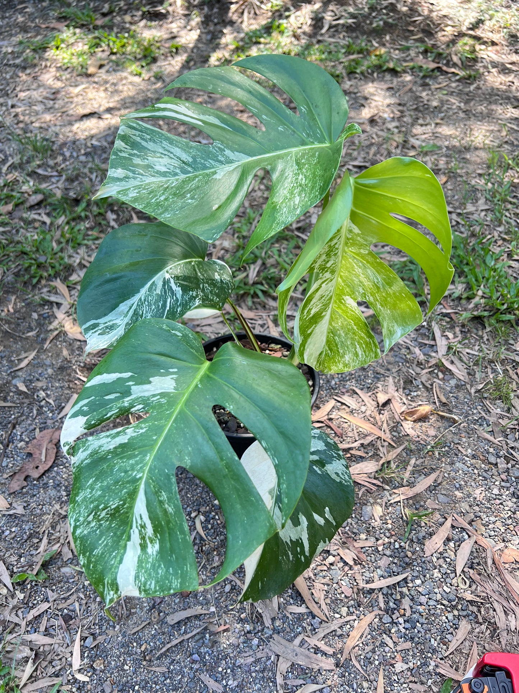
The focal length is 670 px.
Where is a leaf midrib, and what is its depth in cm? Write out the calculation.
Pixel: (214, 170)
Opposite edges: (94, 197), (337, 142)
Apparent size = √((337 - 94)² + (197 - 142)²) = 249 px
Actual size ≈ 30.1 cm
Distance = focal length · actual size / apparent size = 670 · 30.1 / 249 = 81.0 cm
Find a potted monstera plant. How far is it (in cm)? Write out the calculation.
Pixel: (236, 375)
Opposite edges: (153, 595), (311, 63)
Apparent size = √((311 - 153)² + (595 - 63)²) = 555 px
Actual size ≈ 63.8 cm
Distance = focal length · actual size / apparent size = 670 · 63.8 / 555 = 77.0 cm
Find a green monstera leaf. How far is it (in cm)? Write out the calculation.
Pixel: (169, 439)
Opposite edges: (93, 585), (244, 350)
Apparent size = √((244 - 93)² + (585 - 350)²) = 279 px
Actual size ≈ 28.6 cm
Distance = focal length · actual size / apparent size = 670 · 28.6 / 279 = 68.7 cm
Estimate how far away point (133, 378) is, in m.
0.727
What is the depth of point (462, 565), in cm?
93.0
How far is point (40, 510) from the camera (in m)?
1.006
